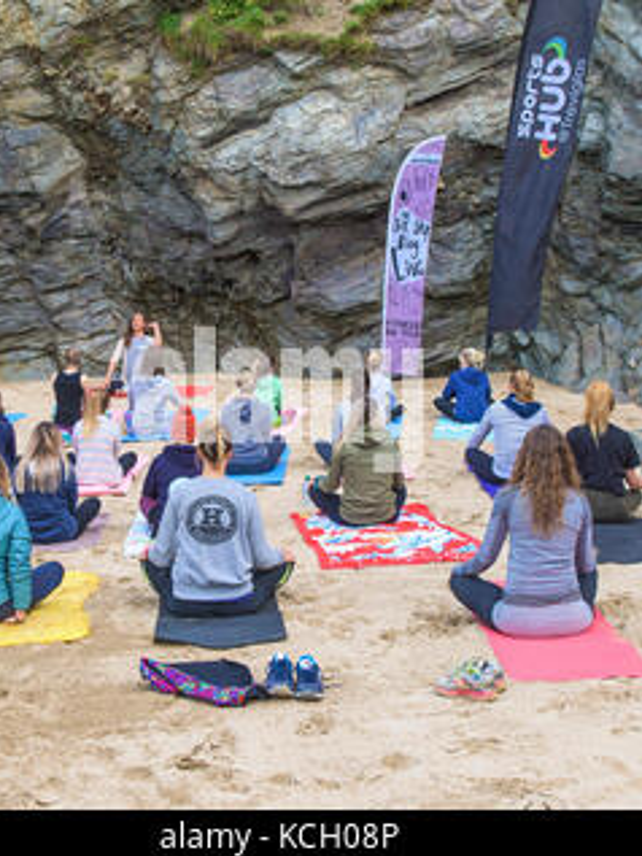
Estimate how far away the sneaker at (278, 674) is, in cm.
461.3
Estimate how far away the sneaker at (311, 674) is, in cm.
463.5
